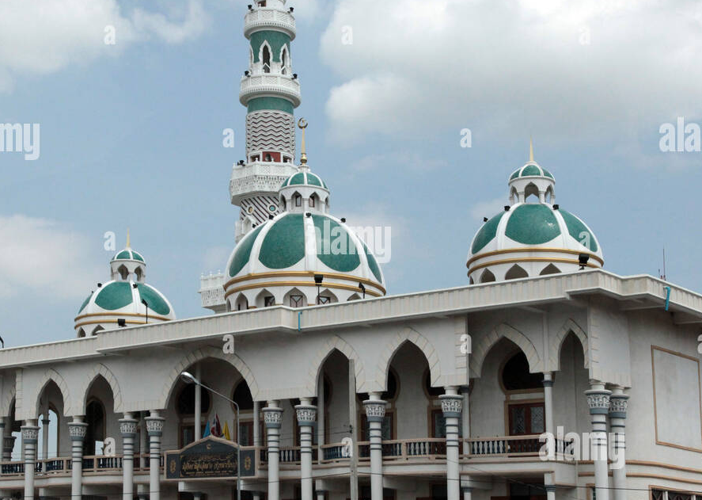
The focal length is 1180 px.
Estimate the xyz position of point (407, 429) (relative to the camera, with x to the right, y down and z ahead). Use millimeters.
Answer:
(1803, 5684, 37062)

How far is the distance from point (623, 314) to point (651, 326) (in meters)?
1.64

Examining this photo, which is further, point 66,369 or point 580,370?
point 66,369

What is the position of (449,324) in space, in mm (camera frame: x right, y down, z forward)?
(2831, 2147, 33870)

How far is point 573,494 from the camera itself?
108 feet

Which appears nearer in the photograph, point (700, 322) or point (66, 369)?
point (700, 322)

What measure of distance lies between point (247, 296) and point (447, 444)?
40.0 ft

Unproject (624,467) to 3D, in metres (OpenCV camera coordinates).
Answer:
(7.42, 5.89, 31.82)

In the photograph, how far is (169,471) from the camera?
1545 inches

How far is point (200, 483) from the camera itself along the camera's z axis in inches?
1566

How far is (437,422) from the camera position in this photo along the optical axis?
3642cm

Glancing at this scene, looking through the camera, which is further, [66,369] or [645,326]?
[66,369]

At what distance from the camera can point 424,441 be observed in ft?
112

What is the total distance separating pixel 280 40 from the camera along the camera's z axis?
56.7m

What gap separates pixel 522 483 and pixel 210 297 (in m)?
29.5

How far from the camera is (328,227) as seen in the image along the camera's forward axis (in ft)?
143

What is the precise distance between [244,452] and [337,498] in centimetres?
340

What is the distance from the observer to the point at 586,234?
40.7 m

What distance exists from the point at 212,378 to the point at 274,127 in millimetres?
17559

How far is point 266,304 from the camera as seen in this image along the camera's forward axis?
139 ft

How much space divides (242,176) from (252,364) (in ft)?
63.3
